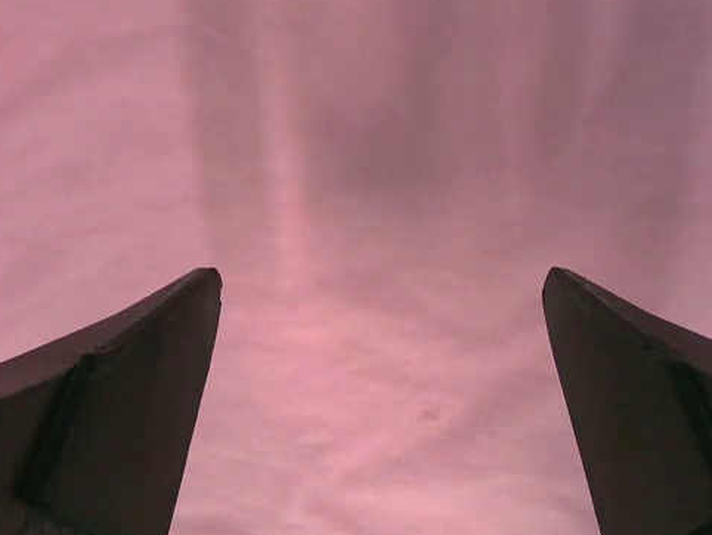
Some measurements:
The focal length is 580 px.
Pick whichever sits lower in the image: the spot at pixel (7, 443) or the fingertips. the spot at pixel (7, 443)
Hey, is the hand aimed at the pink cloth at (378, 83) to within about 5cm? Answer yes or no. yes
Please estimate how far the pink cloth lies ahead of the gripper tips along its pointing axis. 5.5cm
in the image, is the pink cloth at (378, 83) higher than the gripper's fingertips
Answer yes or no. yes
